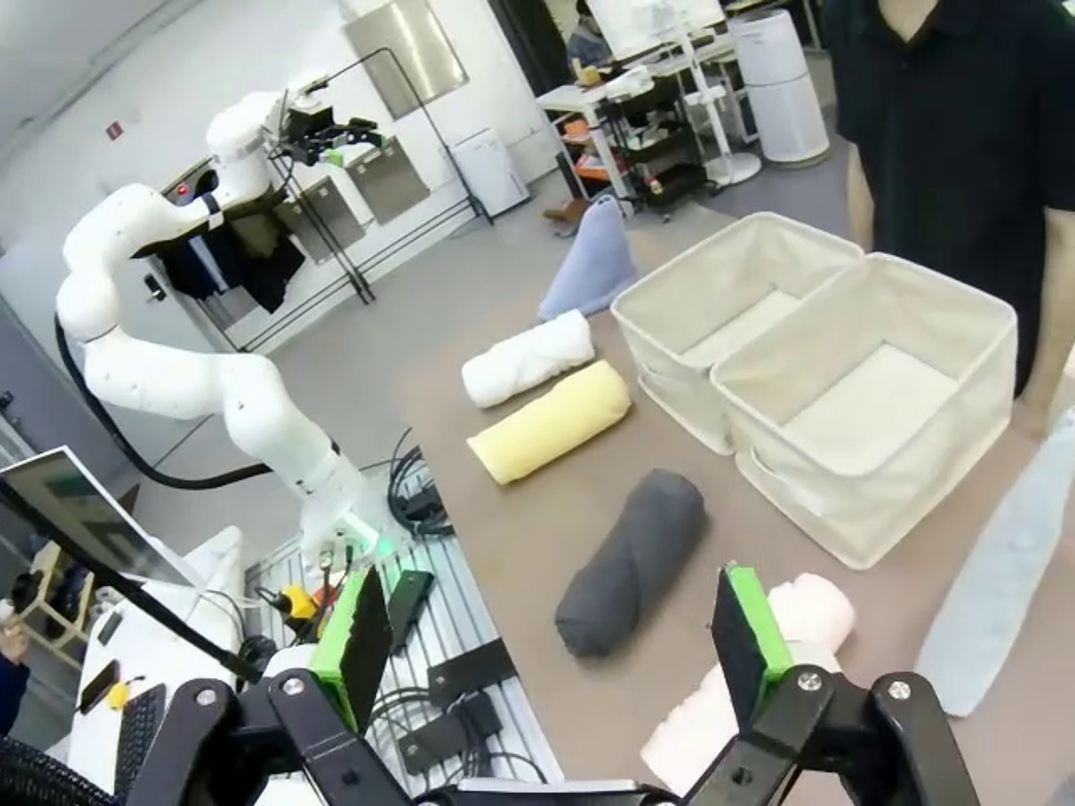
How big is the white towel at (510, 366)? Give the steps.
Actual size ~ 21.2 cm
Edges: (466, 388), (589, 330)
Apparent size = sqrt((589 - 466)**2 + (388 - 330)**2) = 136 px
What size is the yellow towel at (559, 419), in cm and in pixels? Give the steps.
Actual size ~ 21.2 cm
Edges: (486, 466), (622, 380)
Apparent size = sqrt((622 - 486)**2 + (466 - 380)**2) = 161 px
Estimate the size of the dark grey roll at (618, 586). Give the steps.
Actual size ~ 21.2 cm
Edges: (573, 654), (690, 481)
Apparent size = sqrt((690 - 573)**2 + (654 - 481)**2) = 209 px
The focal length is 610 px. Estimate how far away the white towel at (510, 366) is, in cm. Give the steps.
Depth = focal length * actual size / apparent size = 610 * 21.2 / 136 = 95.1 cm
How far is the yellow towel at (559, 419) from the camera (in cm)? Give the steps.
Depth = focal length * actual size / apparent size = 610 * 21.2 / 161 = 80.3 cm
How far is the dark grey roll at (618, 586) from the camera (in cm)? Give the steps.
Depth = focal length * actual size / apparent size = 610 * 21.2 / 209 = 61.9 cm
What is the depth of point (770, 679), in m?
0.10
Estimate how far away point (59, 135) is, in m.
2.79
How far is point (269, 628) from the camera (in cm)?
99.9
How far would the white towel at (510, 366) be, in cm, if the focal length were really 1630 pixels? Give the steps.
Depth = focal length * actual size / apparent size = 1630 * 21.2 / 136 = 254.1 cm
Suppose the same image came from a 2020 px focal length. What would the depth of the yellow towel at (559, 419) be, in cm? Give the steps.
Depth = focal length * actual size / apparent size = 2020 * 21.2 / 161 = 266.0 cm
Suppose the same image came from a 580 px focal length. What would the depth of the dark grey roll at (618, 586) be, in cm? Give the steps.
Depth = focal length * actual size / apparent size = 580 * 21.2 / 209 = 58.8 cm
